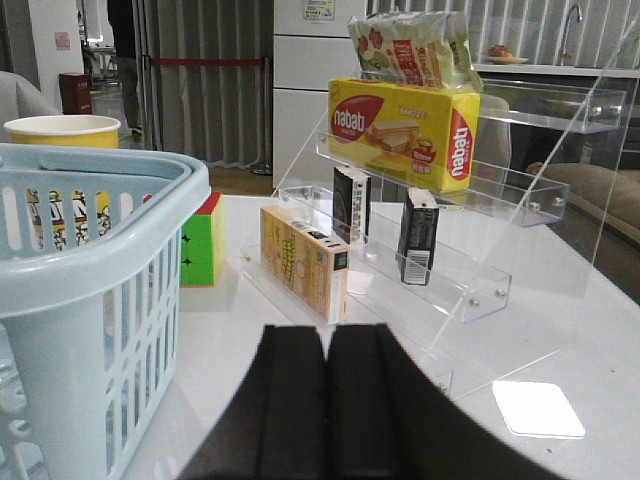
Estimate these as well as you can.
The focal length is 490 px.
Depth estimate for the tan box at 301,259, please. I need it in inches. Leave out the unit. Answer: 20.5
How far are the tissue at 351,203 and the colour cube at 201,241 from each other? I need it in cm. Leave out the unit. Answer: 17.9
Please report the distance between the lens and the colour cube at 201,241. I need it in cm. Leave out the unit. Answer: 55.6
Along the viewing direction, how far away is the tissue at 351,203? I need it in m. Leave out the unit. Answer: 0.500
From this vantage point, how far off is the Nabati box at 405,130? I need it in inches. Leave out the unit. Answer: 19.1
